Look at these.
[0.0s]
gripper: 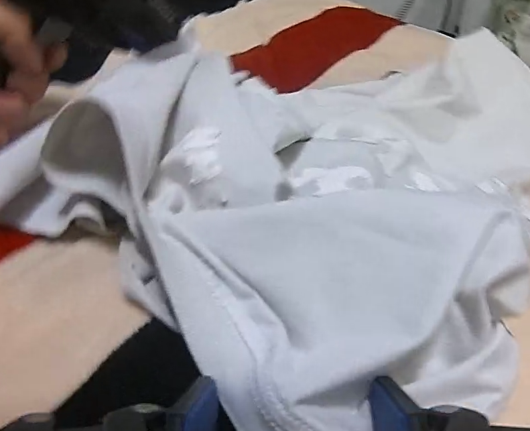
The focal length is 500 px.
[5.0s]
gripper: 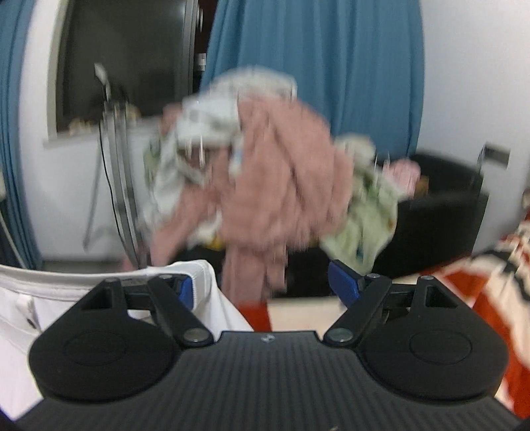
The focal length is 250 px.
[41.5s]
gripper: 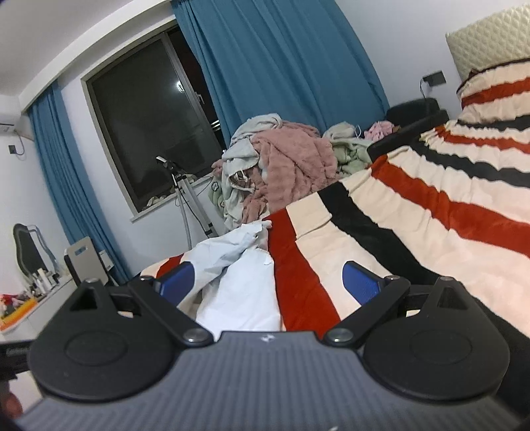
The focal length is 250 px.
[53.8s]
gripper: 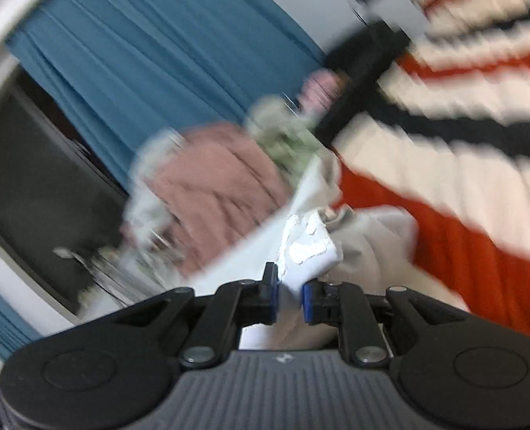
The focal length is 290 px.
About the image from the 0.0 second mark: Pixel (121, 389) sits 19 centimetres from the camera.
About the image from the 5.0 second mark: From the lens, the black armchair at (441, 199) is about 83 centimetres away.
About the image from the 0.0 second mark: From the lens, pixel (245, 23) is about 62 centimetres away.
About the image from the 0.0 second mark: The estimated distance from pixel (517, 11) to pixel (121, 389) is 149 centimetres.
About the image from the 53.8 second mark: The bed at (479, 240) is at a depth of 25 centimetres.
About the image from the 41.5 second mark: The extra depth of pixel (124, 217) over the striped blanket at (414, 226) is 149 centimetres.
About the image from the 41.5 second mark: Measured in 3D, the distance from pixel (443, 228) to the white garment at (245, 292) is 41 centimetres.
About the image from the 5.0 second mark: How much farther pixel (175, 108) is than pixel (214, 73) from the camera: 20 centimetres.
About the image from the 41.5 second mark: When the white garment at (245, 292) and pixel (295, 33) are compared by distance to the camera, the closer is the white garment at (245, 292).
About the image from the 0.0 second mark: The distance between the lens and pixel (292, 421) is 13 centimetres.
